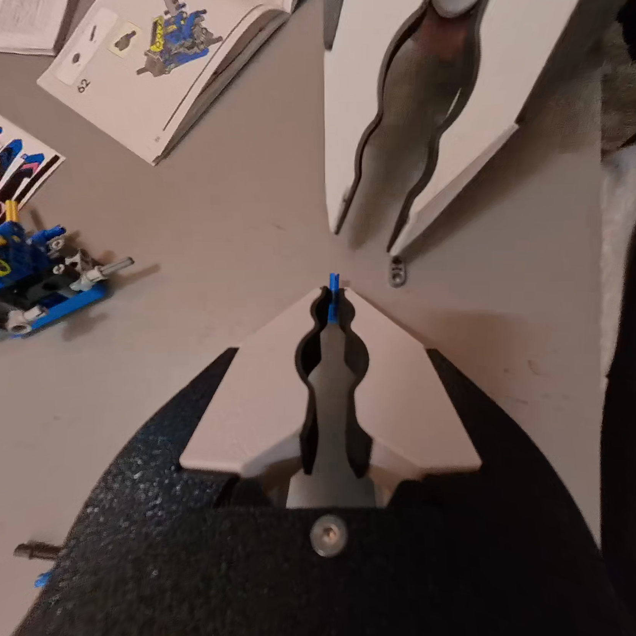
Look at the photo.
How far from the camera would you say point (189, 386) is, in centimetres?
8.4 cm.

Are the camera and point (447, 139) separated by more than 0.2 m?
Nope.

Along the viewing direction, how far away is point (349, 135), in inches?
4.7 in.

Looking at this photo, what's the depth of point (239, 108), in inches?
7.7 in.

